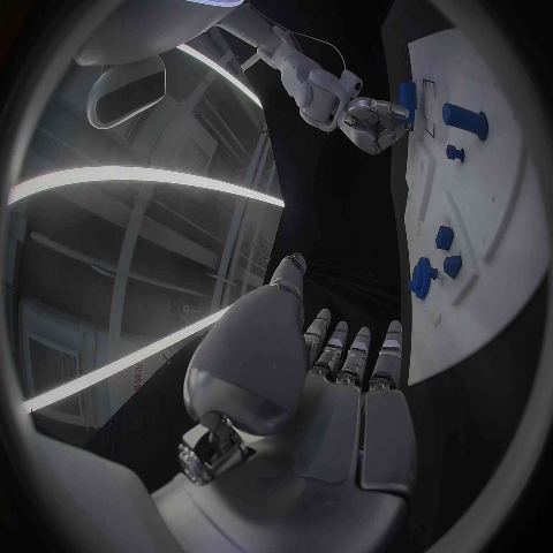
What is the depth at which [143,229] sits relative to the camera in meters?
1.548

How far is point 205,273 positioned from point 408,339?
291.0cm

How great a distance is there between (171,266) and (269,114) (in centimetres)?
210.3

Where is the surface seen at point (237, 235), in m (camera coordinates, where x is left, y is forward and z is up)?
(0.842, 3.136, 0.690)

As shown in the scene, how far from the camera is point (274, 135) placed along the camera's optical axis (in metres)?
1.427

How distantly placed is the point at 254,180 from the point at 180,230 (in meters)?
1.888

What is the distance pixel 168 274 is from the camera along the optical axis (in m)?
2.025

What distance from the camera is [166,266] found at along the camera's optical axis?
1.972 metres

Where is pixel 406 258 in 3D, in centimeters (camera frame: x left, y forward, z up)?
(-33.7, 32.8, 3.9)

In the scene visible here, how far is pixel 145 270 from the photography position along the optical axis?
1.689m

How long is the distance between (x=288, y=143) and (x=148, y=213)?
1883 mm

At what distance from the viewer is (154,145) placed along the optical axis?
5.029 feet

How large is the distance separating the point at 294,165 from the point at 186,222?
67.97 inches

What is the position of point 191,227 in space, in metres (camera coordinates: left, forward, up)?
(1.377, 2.212, 0.631)

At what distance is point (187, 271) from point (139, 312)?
930 mm

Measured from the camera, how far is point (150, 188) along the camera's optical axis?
1.474m

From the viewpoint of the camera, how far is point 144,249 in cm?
162.3

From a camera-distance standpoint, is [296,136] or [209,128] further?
[209,128]

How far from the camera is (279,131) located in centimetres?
136.8
